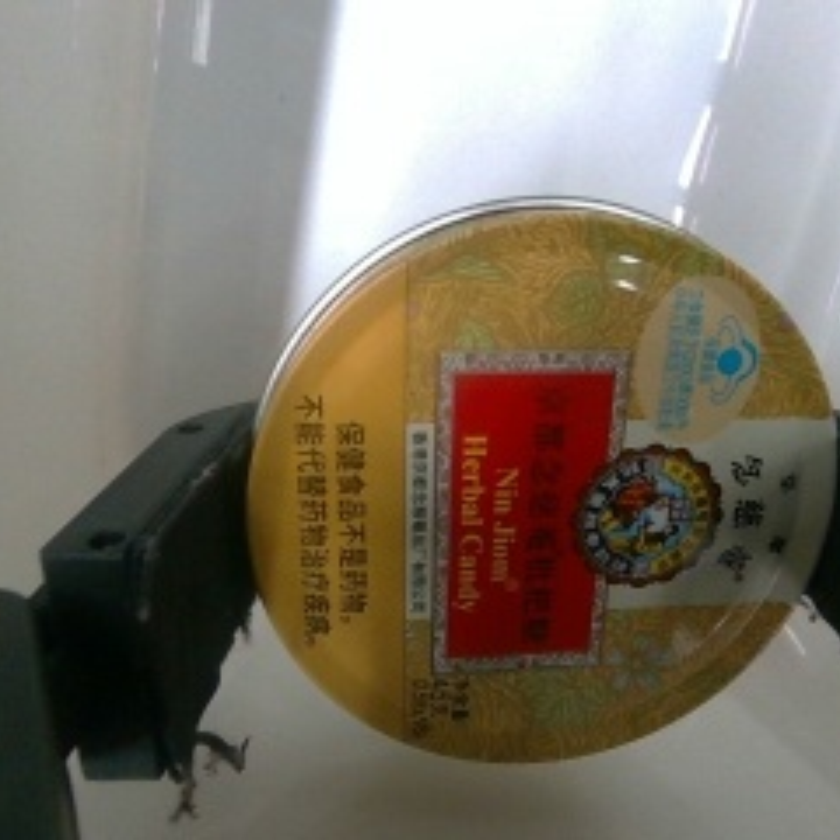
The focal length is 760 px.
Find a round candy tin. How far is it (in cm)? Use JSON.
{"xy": [544, 488], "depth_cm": 8.3}
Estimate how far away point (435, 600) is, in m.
0.086
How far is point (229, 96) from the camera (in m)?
0.148
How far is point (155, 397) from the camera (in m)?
0.165
